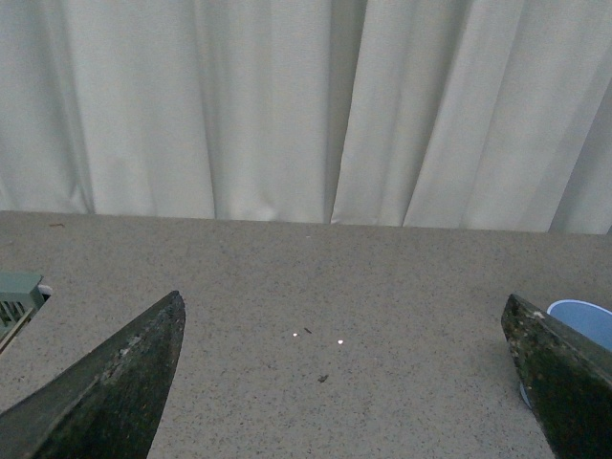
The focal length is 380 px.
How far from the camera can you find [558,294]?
53.9cm

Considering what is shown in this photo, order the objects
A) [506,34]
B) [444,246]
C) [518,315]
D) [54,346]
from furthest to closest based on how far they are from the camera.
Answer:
[444,246], [506,34], [54,346], [518,315]

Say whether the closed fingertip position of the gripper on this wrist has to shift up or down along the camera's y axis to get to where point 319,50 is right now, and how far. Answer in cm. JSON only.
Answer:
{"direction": "up", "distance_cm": 26.8}

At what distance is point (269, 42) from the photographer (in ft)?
1.671

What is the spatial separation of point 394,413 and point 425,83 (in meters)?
0.434

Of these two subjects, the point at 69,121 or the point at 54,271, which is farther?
the point at 69,121

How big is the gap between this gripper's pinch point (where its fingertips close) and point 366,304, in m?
0.410

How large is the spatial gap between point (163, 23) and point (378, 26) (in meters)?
0.278

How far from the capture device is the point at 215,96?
563 millimetres

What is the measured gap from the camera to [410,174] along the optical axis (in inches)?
24.24

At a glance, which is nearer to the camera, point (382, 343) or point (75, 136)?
point (382, 343)

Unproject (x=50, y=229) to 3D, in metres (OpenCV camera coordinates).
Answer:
(-0.409, -0.009, 0.606)

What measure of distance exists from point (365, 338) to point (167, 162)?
402 millimetres

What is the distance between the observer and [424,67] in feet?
1.738

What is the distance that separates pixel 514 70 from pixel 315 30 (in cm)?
28.4

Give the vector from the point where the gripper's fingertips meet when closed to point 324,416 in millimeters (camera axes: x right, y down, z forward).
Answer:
(8, 157, 266)

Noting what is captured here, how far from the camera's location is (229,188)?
642 mm

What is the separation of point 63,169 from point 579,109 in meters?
0.803

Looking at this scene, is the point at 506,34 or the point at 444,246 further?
the point at 444,246

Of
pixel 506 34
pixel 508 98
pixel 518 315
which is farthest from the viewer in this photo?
pixel 508 98

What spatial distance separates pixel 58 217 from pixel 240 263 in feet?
1.112

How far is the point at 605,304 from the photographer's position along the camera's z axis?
524 mm

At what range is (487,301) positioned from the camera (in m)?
0.516

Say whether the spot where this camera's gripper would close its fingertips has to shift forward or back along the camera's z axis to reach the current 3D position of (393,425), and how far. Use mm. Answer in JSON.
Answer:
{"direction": "forward", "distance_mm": 262}

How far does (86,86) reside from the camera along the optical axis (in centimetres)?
53.3

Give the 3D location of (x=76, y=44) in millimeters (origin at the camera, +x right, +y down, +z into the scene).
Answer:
(-306, -255, 505)

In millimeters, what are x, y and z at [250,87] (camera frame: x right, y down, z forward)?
(-80, -212, 546)
